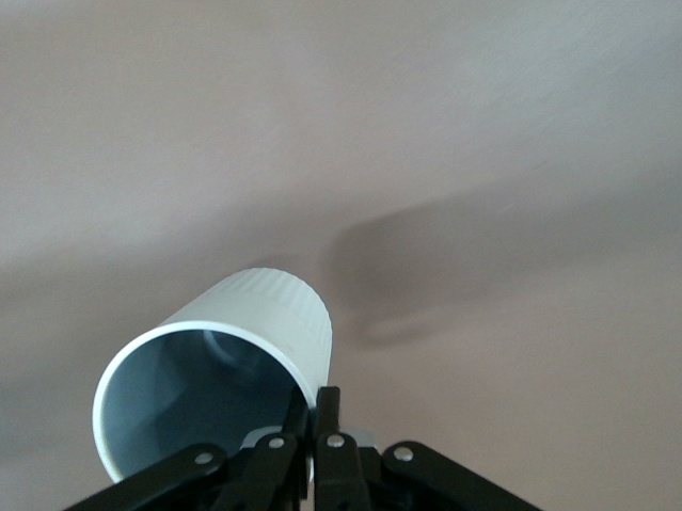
the cup at column 215, row 367 distance from viewpoint: 22.9 cm.
the point at column 559, row 305 depth value: 30.0 cm.
nearer of the point at column 305, row 350 and the point at column 486, row 417: The point at column 305, row 350.
lens-to-point at column 623, row 395 distance: 31.0 cm.
camera depth of the point at column 4, row 173: 32.3 cm.
